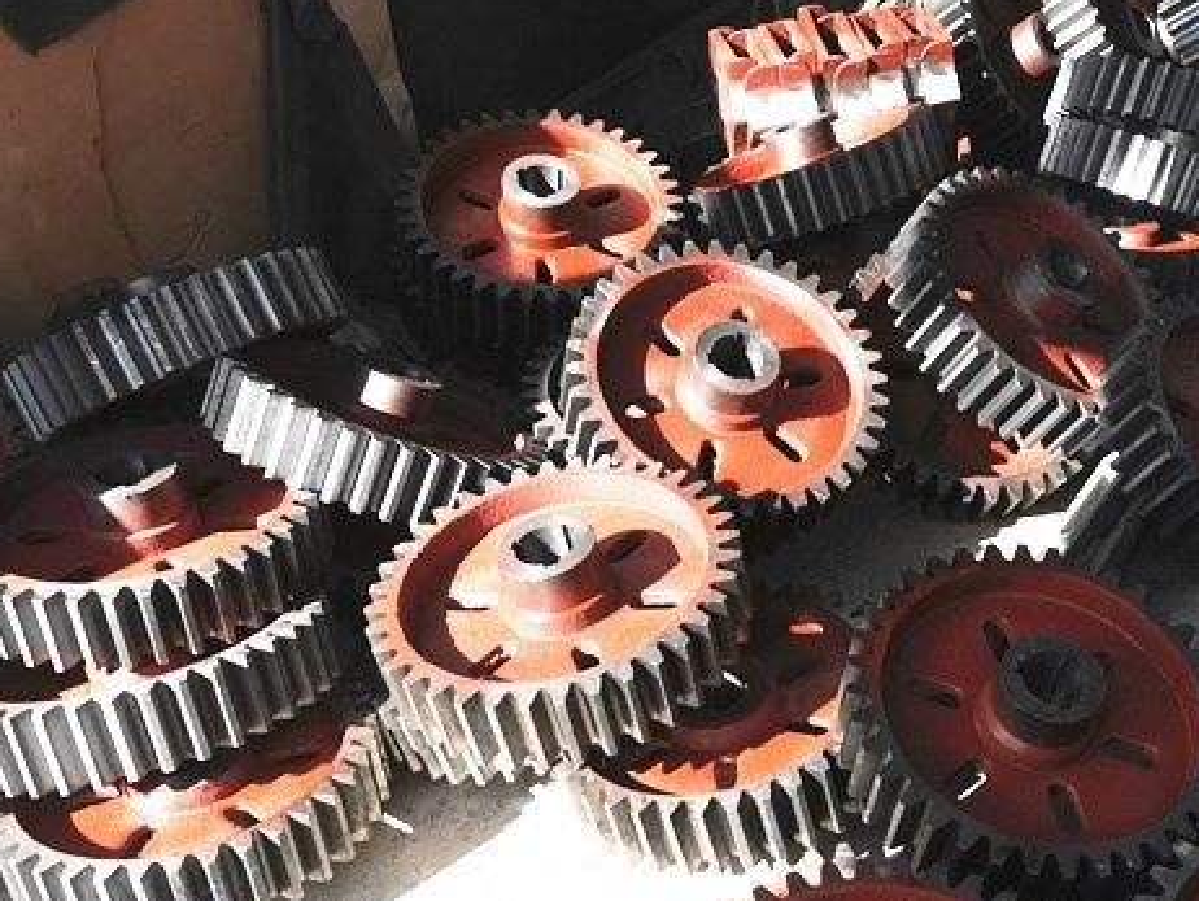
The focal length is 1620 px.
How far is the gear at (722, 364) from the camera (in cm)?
112.3
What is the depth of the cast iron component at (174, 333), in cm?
115.8
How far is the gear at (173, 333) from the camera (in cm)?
115.8
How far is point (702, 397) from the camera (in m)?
1.089
